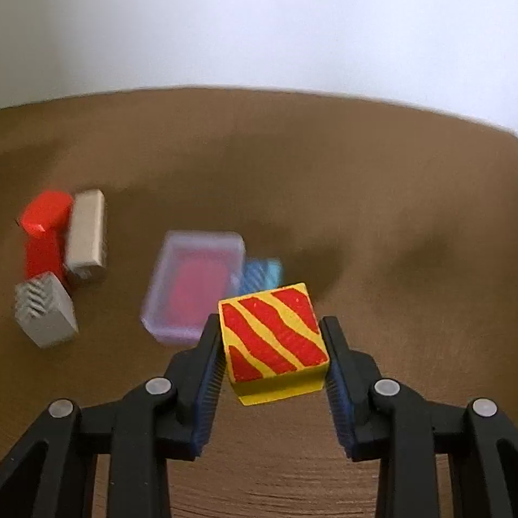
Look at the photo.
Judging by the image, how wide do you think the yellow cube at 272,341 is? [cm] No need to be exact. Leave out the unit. 3
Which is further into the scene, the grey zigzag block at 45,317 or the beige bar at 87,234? beige bar
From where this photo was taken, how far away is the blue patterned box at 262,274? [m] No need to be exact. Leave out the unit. 0.18
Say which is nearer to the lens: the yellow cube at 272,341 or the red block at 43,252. yellow cube
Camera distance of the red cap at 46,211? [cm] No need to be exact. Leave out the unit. 23
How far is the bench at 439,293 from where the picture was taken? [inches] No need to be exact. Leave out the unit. 8
